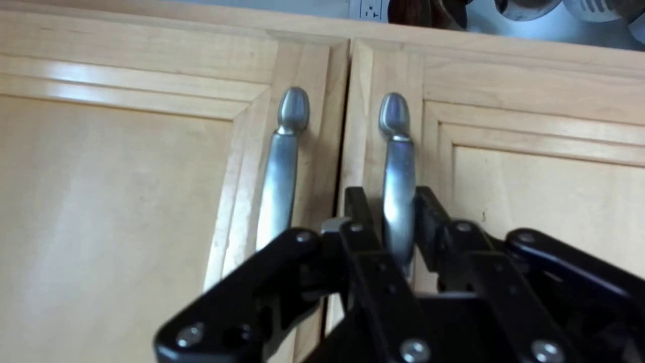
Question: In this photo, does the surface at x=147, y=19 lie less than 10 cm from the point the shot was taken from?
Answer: No.

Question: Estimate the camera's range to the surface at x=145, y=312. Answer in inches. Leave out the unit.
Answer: 6.9

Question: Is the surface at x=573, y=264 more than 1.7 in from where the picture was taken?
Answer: Yes.

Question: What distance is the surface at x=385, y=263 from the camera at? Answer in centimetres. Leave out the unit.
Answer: 9.9

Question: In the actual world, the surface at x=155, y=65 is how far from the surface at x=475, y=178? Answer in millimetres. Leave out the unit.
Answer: 180

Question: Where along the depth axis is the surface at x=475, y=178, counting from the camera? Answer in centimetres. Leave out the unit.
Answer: 19.5

